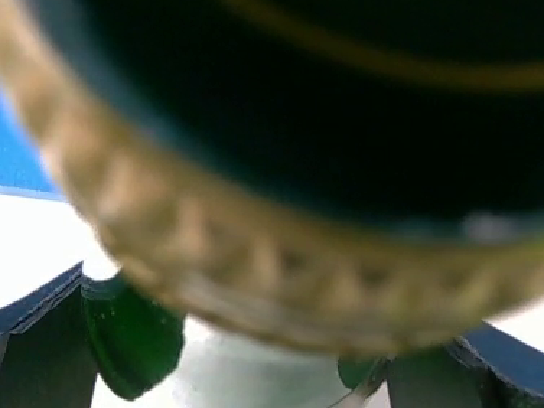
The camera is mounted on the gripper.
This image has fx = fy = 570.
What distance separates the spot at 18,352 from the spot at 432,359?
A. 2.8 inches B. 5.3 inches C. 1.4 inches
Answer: A. 2.8 inches
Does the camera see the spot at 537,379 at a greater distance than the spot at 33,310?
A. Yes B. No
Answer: B. No
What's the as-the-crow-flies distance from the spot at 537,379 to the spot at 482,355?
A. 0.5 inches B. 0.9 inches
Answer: A. 0.5 inches
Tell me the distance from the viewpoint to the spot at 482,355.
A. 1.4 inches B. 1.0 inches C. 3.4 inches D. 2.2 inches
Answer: C. 3.4 inches
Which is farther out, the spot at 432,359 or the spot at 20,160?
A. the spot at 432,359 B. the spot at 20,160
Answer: B. the spot at 20,160
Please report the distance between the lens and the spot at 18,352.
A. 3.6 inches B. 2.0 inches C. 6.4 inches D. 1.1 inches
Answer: A. 3.6 inches
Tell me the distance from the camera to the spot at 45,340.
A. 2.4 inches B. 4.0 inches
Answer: B. 4.0 inches
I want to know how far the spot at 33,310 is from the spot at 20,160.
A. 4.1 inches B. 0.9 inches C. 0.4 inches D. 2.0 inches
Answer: A. 4.1 inches
